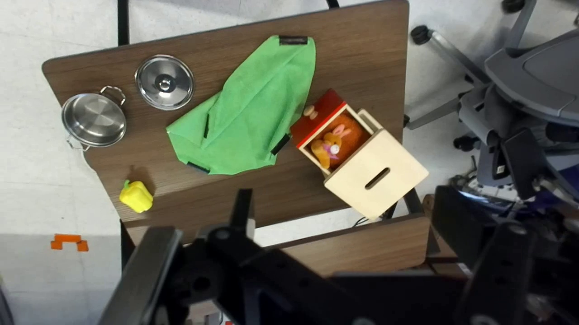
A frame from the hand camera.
Camera distance of the pale wooden box at column 377, row 171? Reply in plain English.
Answer:
From where the picture was taken, the pale wooden box at column 377, row 171 is about 56.3 cm away.
Camera distance of the small steel pot at column 93, row 119? Reply in plain English.
Answer:
From where the picture was taken, the small steel pot at column 93, row 119 is about 59.1 cm away.
Camera distance of the round metal lid at column 165, row 82? Reply in plain English.
Answer:
From where the picture was taken, the round metal lid at column 165, row 82 is about 57.9 cm away.
Camera distance of the yellow pepper at column 136, row 197? Reply in plain English.
Answer:
From where the picture was taken, the yellow pepper at column 136, row 197 is about 64.7 cm away.
Camera distance of the counter at column 371, row 59? Reply in plain English.
Answer:
From where the picture was taken, the counter at column 371, row 59 is about 61.0 cm away.
Camera distance of the orange soft toy at column 320, row 152? Reply in plain English.
Answer:
From where the picture was taken, the orange soft toy at column 320, row 152 is about 55.7 cm away.
will need to grip the yellow pepper at column 136, row 197, how wide is it
Reply in plain English.
Answer:
The yellow pepper at column 136, row 197 is approximately 6.7 cm in width.
